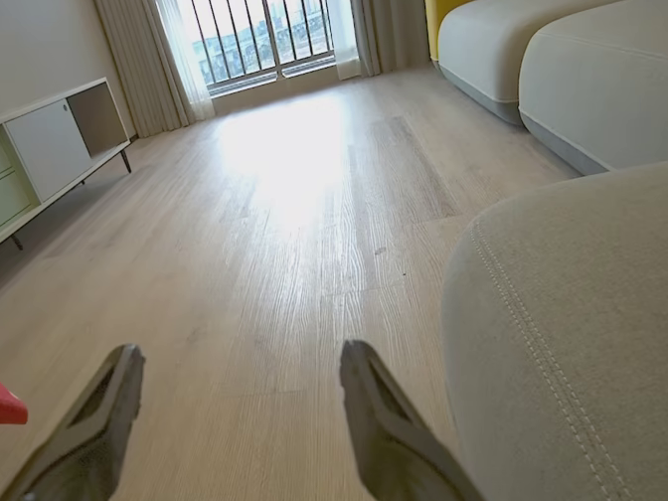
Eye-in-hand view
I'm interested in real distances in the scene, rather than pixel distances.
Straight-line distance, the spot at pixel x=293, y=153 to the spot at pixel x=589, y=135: 4.0ft.
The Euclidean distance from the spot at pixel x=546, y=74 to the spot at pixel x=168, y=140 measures 7.9ft.
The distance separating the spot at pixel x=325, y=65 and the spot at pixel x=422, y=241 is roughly 8.7ft.
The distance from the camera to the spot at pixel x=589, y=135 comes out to 3.8ft.
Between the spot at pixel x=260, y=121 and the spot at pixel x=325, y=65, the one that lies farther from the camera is the spot at pixel x=325, y=65.
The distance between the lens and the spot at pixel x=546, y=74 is 4.4ft.
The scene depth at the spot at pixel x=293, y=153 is 7.1ft.
